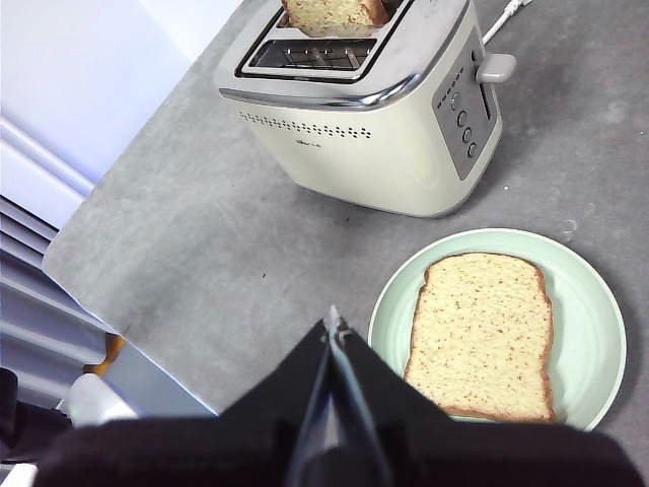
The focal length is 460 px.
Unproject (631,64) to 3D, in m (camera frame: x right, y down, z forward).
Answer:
(0.314, -0.187, 0.480)

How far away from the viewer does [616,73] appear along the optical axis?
0.484 meters

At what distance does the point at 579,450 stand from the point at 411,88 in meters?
0.326

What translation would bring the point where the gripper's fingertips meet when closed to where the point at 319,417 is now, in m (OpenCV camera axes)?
(-0.003, 0.014, -0.028)

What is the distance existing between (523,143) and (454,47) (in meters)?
0.174

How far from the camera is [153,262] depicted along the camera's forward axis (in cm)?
65.3

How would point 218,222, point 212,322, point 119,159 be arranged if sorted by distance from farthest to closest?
1. point 119,159
2. point 218,222
3. point 212,322

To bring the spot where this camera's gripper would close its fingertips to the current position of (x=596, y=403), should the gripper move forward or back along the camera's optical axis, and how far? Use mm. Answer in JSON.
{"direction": "forward", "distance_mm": 194}

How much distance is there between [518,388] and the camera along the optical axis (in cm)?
34.7

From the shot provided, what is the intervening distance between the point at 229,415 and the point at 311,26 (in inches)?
17.63

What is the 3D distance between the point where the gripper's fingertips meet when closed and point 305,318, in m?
0.361

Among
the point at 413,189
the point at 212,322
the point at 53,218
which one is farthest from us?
the point at 53,218

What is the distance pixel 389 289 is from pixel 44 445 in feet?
1.290

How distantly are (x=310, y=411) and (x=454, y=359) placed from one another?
31.6 centimetres

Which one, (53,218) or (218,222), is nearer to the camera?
(218,222)

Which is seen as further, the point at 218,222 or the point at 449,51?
the point at 218,222

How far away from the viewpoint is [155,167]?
2.582 ft

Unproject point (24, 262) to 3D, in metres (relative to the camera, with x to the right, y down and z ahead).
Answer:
(-0.905, 0.060, 1.350)

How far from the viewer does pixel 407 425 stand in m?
0.060

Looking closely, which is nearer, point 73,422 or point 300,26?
point 300,26

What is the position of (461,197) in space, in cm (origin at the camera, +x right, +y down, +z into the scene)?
(12.9, -4.5, 45.8)

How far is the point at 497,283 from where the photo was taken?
1.312 ft

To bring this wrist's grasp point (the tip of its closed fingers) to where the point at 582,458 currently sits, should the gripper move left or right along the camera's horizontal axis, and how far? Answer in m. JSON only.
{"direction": "right", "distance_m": 0.029}

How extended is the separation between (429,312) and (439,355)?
4.0 cm

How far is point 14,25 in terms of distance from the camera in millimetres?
1129

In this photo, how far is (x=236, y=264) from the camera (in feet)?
1.902

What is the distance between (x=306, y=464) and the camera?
8.9 centimetres
